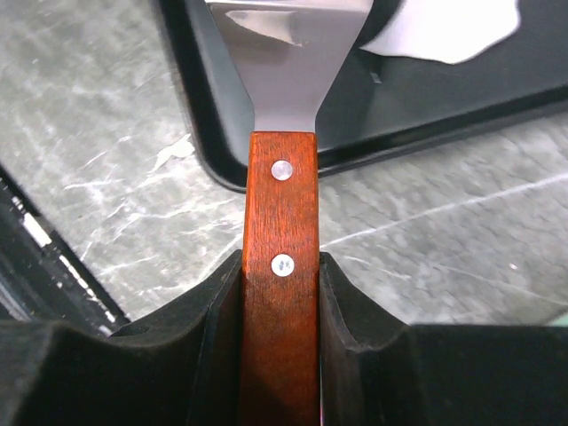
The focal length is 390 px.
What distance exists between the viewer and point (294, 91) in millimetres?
139

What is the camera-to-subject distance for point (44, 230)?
1.044 ft

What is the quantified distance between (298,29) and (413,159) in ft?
0.438

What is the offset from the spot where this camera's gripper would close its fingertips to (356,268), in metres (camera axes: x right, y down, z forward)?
(0.051, 0.021, 0.118)

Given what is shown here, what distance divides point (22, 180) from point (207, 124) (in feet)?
0.560

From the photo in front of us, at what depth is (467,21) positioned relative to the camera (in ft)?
0.742

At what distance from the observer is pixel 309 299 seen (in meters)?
0.115

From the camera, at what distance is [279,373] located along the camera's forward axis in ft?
0.356

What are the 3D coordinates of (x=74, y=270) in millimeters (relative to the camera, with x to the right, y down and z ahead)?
(-170, 46, 318)

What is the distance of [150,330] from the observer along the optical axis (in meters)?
0.074

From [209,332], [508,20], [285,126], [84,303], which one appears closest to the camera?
[209,332]

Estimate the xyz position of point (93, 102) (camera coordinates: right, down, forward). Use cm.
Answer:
(-14.3, -8.3, 29.2)

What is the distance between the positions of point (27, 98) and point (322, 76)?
272 mm

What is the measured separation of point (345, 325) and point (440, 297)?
0.206 meters

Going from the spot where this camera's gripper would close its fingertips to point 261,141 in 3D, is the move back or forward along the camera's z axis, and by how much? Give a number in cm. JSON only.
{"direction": "back", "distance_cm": 2.1}

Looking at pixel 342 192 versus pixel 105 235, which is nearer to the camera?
pixel 342 192

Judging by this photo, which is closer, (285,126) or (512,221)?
(285,126)

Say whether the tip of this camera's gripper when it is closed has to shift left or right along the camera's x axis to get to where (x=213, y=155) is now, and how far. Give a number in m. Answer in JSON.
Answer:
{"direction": "left", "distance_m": 0.047}

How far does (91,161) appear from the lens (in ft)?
0.984

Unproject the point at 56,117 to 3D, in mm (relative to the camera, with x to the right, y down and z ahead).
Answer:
(-175, -74, 301)

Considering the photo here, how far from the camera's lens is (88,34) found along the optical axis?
28.5 cm

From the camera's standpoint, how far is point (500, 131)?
0.235 m

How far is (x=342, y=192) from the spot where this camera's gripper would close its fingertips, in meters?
0.123

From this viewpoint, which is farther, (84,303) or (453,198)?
(84,303)

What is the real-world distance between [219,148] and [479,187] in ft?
0.572

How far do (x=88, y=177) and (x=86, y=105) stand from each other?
0.180 feet

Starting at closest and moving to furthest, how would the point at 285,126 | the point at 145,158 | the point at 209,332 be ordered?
1. the point at 209,332
2. the point at 285,126
3. the point at 145,158
